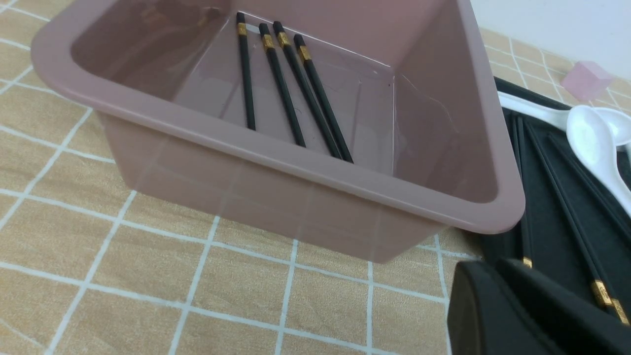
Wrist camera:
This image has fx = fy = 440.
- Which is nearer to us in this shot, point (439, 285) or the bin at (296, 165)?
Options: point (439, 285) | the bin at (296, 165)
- the bin at (296, 165)
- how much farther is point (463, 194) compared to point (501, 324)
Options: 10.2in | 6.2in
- 6.2in
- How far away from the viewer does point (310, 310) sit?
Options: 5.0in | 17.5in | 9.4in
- 9.4in
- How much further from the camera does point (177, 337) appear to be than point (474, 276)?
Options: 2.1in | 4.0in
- 4.0in
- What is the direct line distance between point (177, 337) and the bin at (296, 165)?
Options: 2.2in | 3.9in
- 3.9in
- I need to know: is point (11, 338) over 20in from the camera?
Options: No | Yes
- No
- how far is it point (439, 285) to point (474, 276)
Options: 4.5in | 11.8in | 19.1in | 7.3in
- 7.3in
